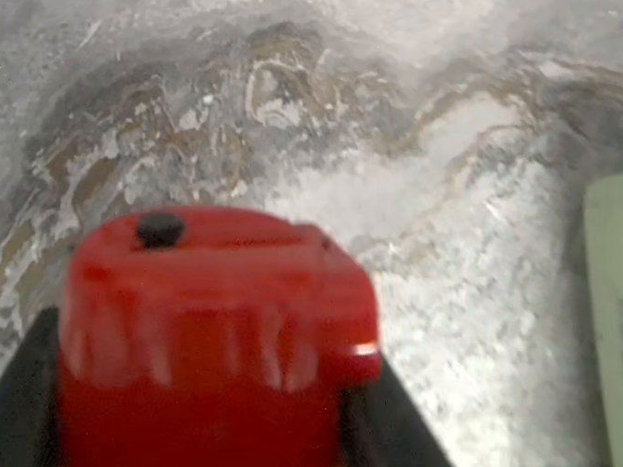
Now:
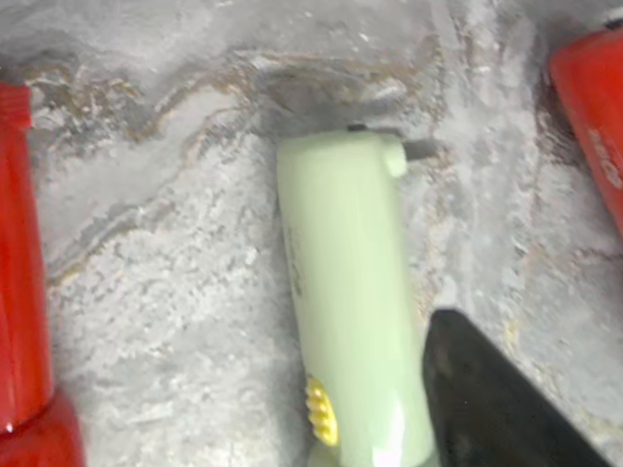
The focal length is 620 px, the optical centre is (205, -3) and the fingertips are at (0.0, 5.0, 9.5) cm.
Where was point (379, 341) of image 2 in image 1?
out of view
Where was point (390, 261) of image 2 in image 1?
out of view
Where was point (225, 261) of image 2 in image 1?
[495, 327]
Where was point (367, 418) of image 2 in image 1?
out of view
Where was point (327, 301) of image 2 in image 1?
out of view
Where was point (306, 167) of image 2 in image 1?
out of view
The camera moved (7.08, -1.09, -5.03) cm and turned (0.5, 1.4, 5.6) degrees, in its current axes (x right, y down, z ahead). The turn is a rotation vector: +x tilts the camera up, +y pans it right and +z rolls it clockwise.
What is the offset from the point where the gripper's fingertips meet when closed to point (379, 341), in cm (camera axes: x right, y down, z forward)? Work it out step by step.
Match in image 1: out of view, so can't triangulate
Depth by eye ≈ 18.4 cm
Right of the camera ≈ 5.2 cm
Down from the camera ≈ 9.6 cm
From the fingertips = (right, down, depth) − fingertips = (5.2, 9.6, 18.4) − (0.0, 5.0, 9.5) = (5.2, 4.6, 8.9) cm
If I closed now, would that point be between the fingertips? no
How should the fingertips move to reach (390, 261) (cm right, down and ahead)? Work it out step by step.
Match in image 1: out of view, so can't triangulate
Depth by eye ≈ 18.6 cm
Right of the camera ≈ 5.6 cm
Down from the camera ≈ 7.4 cm
From the fingertips = (right, down, depth) − fingertips = (5.6, 7.4, 18.6) − (0.0, 5.0, 9.5) = (5.6, 2.4, 9.1) cm
If I closed now, would that point be between the fingertips? no
